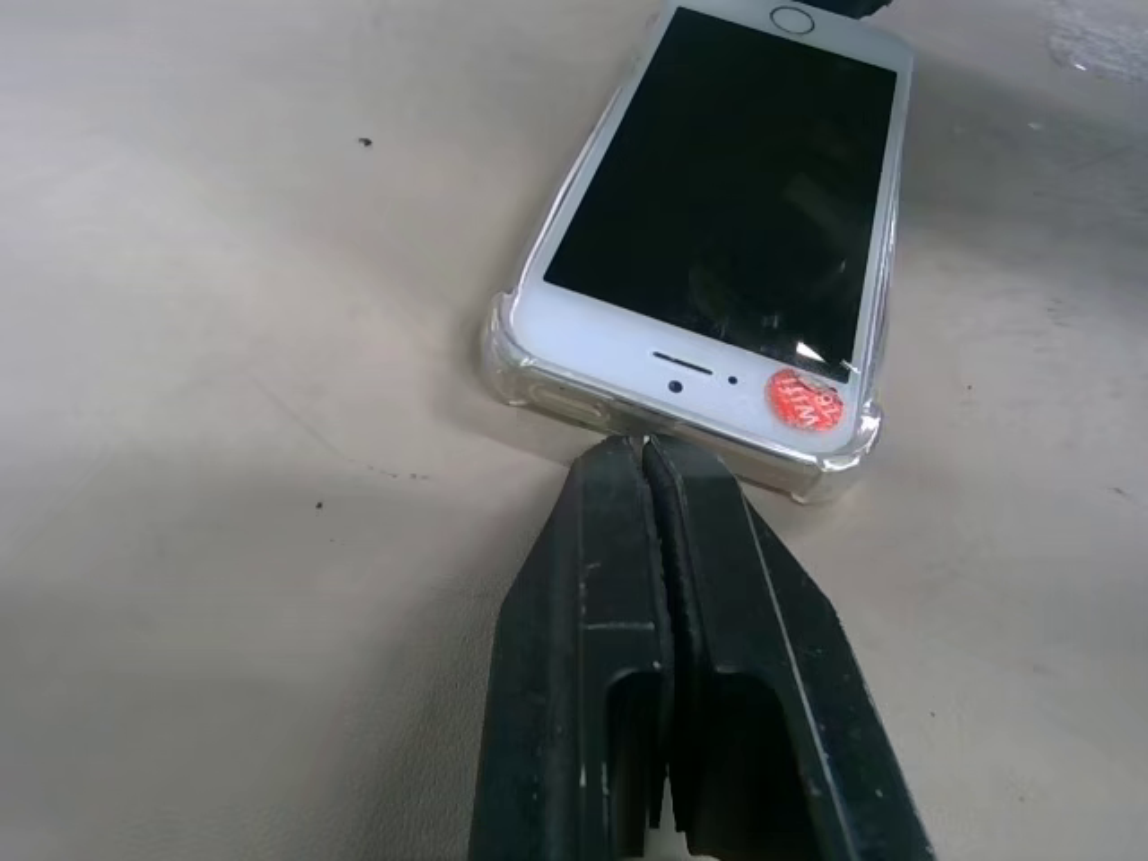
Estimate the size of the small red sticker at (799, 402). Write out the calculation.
Actual size ≈ 1.2 cm
Edges: (767, 385), (838, 423)
Size in pixels = sqrt((838 - 767)^2 + (423 - 385)^2) = 81 px
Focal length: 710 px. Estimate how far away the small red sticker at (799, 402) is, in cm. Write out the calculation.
Distance from the camera = focal length * actual size / size in pixels = 710 * 1.2 / 81 = 10.5 cm
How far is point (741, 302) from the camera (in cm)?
11.6
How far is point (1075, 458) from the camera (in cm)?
11.9
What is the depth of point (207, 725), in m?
0.082
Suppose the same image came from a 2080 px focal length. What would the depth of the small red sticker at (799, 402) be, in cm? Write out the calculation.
Distance from the camera = focal length * actual size / size in pixels = 2080 * 1.2 / 81 = 30.8 cm
